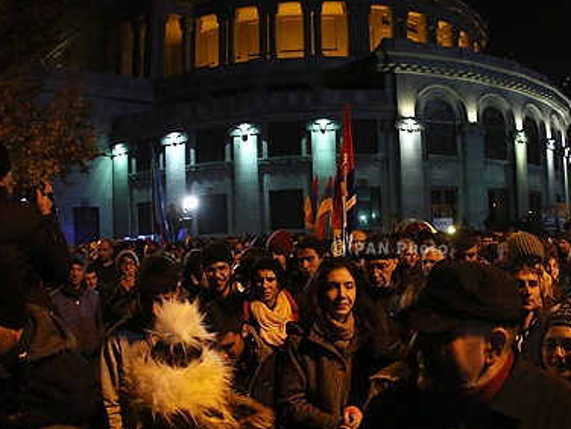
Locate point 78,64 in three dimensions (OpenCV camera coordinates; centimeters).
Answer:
(-896, -654, 3452)

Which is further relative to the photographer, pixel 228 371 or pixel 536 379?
pixel 228 371

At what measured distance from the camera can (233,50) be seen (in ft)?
187

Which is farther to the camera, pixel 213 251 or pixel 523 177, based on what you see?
pixel 523 177

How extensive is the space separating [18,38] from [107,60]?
1500 inches

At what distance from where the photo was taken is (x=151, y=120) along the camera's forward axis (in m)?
47.1

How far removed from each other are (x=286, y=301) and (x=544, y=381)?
12.8 ft

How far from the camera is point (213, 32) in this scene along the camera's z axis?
194ft

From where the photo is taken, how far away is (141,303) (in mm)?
5039

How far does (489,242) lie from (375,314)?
26.5ft

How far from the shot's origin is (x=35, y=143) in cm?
2404

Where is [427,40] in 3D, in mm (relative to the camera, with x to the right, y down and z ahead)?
(11359, -13845, 58547)

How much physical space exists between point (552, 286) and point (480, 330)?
4.92 m

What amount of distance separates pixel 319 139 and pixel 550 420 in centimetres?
4149

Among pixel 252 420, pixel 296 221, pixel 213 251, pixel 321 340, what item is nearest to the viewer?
pixel 252 420

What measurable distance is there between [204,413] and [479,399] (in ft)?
3.84

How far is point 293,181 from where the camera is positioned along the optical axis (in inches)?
1727

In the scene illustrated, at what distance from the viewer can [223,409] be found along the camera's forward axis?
3047 mm

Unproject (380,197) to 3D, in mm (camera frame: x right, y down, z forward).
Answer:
(5751, -1047, 44231)

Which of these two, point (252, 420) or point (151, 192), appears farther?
point (151, 192)

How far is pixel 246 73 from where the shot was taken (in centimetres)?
4906

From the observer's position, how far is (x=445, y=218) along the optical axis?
141 feet

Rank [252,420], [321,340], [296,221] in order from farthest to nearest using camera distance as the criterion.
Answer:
[296,221] > [321,340] > [252,420]
